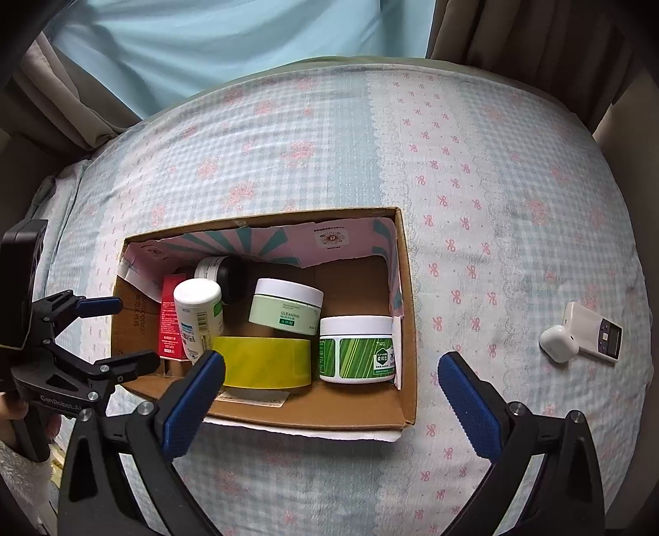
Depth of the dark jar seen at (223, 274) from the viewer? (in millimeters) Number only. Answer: 254
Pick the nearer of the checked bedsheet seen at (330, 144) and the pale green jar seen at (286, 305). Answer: pale green jar
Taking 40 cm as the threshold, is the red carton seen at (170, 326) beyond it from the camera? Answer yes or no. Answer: No.
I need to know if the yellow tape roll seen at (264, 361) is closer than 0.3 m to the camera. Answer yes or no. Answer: Yes.
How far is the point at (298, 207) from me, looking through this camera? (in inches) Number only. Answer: 12
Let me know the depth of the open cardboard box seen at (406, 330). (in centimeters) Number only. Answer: 17
